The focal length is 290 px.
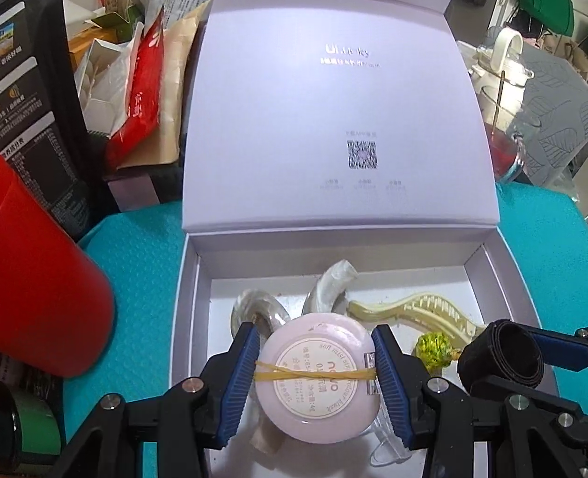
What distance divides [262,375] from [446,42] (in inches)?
11.50

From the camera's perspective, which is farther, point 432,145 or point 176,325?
point 432,145

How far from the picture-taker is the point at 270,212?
167mm

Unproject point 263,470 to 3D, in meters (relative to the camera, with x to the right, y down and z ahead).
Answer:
(-0.021, 0.138, 0.131)

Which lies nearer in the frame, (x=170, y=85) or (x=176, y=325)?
(x=176, y=325)

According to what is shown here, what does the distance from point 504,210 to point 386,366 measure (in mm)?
272

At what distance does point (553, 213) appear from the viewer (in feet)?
0.848

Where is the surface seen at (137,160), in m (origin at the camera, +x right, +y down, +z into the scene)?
(-0.127, -0.064, 0.202)

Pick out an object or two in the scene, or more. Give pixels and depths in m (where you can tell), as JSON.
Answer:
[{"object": "round pink compact", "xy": [319, 388], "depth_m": 0.099}, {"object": "black pouch", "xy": [5, 93]}, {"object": "red canister", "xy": [19, 266]}, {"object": "rolled black strap", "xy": [501, 355], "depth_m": 0.094}, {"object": "open white box", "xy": [192, 294], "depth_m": 0.162}]

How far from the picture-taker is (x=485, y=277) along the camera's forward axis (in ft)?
0.629

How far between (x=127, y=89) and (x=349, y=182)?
0.190m

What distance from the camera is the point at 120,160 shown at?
20.2 cm

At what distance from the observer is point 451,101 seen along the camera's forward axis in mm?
183

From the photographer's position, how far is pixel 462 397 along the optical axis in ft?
0.208

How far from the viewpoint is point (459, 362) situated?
0.114 meters

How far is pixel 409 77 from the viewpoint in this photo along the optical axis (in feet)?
0.598

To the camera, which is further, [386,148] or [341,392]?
[386,148]

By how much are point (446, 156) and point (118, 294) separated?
27.1 cm
